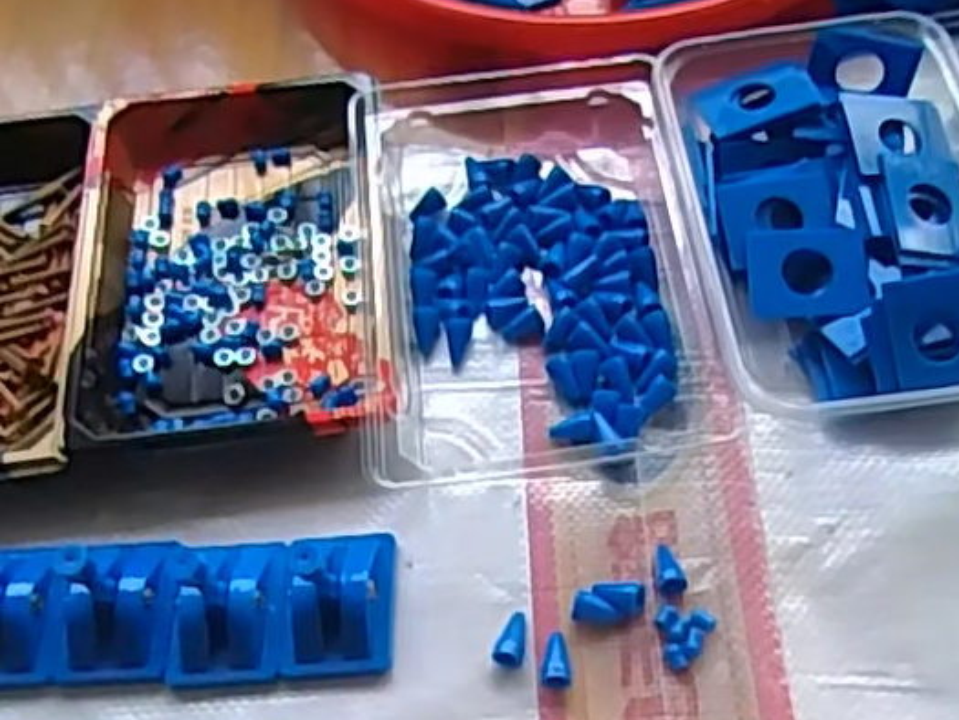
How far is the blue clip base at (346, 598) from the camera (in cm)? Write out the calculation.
Edge pixels: (339, 536), (339, 680)
Physical size ≈ 4.4 cm
Size in pixels = 680 - 536 = 144 px
Focal length ≈ 1150 px
Distance = focal length * physical size / size in pixels = 1150 * 4.4 / 144 = 35.1 cm
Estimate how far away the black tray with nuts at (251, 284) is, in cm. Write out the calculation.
Edge pixels: (230, 90), (230, 431)
Physical size ≈ 12.5 cm
Size in pixels = 431 - 90 = 341 px
Distance = focal length * physical size / size in pixels = 1150 * 12.5 / 341 = 42.2 cm
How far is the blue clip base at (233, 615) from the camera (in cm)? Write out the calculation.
Edge pixels: (225, 546), (225, 686)
Physical size ≈ 4.3 cm
Size in pixels = 686 - 546 = 140 px
Distance = focal length * physical size / size in pixels = 1150 * 4.3 / 140 = 35.3 cm
